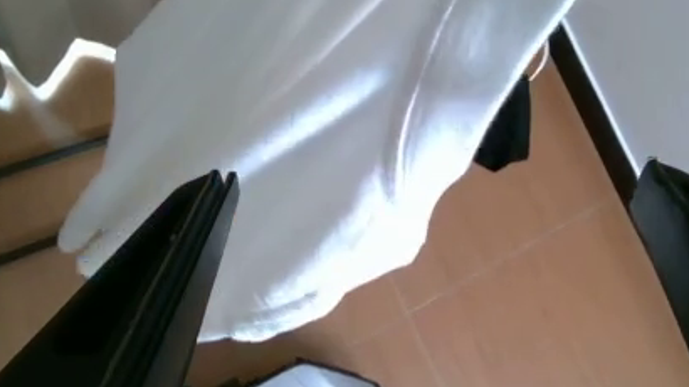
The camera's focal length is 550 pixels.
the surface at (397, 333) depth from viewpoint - 130.5 centimeters.
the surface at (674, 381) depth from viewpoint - 149.8 centimeters.
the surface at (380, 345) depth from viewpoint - 128.4 centimeters.
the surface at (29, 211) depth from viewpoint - 114.3 centimeters.
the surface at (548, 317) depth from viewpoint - 144.1 centimeters.
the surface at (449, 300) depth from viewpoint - 137.3 centimeters.
